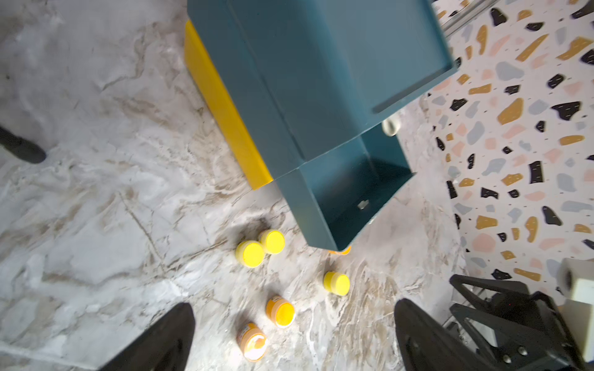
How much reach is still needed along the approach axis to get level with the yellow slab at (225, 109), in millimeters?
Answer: 222 millimeters forward.
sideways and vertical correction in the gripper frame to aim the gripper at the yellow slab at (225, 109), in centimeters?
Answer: 9 centimeters left; 6 centimeters up.
